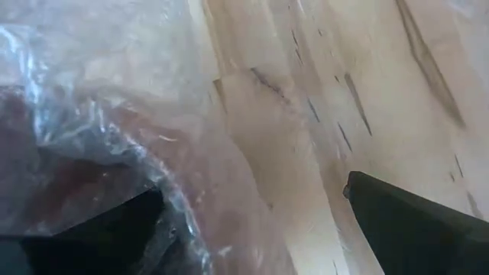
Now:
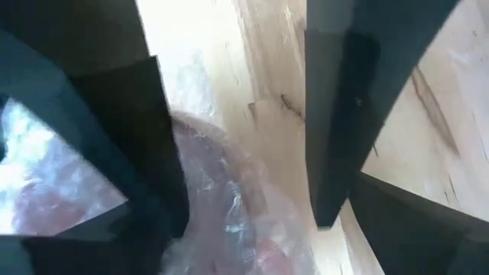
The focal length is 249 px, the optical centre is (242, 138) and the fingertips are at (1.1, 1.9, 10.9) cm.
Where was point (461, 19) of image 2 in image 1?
out of view
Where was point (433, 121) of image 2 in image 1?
[435, 91]
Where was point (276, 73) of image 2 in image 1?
[245, 42]
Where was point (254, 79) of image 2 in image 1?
[219, 51]
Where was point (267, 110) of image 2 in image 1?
[236, 86]
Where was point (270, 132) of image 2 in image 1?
[242, 114]
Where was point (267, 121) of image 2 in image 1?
[237, 99]
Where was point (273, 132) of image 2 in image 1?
[246, 113]
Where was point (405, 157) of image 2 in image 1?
[403, 134]
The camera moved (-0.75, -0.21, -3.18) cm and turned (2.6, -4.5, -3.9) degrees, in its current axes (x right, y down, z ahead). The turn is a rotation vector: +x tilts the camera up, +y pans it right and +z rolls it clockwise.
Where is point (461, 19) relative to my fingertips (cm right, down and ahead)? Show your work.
In image 1: out of view, so can't triangulate
Depth by eye ≈ 15.3 cm
Right of the camera ≈ 13.6 cm
Down from the camera ≈ -7.4 cm
Offset = (right, down, depth) - fingertips = (13.6, -7.4, 15.3) - (1.1, 1.9, 10.9) = (12.5, -9.3, 4.4) cm
Would the fingertips close on that exact spot? no
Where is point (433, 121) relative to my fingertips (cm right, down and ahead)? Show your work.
In image 1: (435, 91)
Lens distortion: small
Without the rotation = (435, 91) rotated by (-2.6, 4.5, 3.9) degrees = (470, 114)
Parallax in x = 470 - 433 = 37 px
Pixels from centre = 470 - 242 = 228 px
Depth = (focal length · move right - pixels from centre · move ahead) / parallax = (249 · (-0.75) - 228 · (-3.18)) / 37 = (-186.75 - (-725.04)) / 37 = 538.29 / 37 = 14.5 cm
Right of the camera ≈ 11.3 cm
Down from the camera ≈ -1.0 cm
Offset = (right, down, depth) - fingertips = (11.3, -1.0, 14.5) - (1.1, 1.9, 10.9) = (10.2, -2.9, 3.6) cm
Would the fingertips close on that exact spot? no
